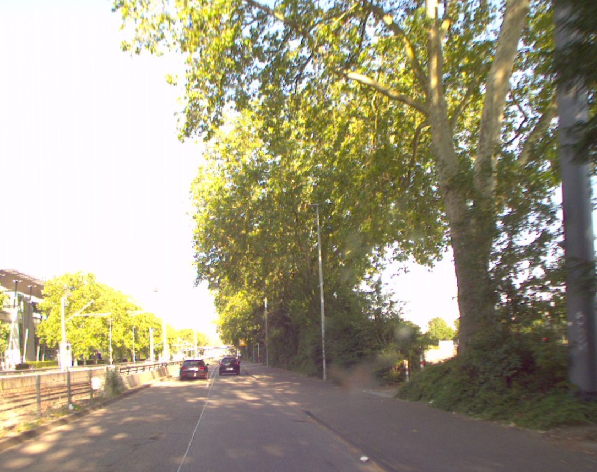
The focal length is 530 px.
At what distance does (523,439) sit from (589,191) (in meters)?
3.62

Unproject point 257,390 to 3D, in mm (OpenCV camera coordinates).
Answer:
(-1866, 6768, 22971)

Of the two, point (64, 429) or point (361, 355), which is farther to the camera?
point (361, 355)

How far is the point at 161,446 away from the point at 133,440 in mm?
1079

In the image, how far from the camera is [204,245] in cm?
3336

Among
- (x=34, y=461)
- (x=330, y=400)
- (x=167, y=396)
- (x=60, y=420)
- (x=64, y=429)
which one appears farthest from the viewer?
(x=167, y=396)

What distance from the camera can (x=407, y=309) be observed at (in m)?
20.6

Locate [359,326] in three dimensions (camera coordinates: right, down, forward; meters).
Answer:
(2.15, 3.34, 20.02)

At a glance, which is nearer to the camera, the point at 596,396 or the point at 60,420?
the point at 596,396

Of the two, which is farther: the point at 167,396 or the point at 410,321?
the point at 410,321

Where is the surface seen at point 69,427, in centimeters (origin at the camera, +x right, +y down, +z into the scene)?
(-514, 415, 1082)

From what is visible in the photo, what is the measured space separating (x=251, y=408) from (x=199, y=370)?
17.8m

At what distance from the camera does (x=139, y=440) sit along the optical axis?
886 centimetres

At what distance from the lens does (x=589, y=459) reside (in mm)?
6561

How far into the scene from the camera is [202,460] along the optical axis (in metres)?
7.35

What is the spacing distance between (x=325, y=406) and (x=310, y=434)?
512cm

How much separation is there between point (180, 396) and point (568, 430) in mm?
14725

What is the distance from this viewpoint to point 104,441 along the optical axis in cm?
892

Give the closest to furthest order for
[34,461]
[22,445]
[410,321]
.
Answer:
1. [34,461]
2. [22,445]
3. [410,321]

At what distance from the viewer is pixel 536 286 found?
10.3 m

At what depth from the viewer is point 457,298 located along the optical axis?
38.7ft

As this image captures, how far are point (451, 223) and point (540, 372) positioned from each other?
4.47 meters

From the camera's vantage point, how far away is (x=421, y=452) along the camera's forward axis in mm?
7424
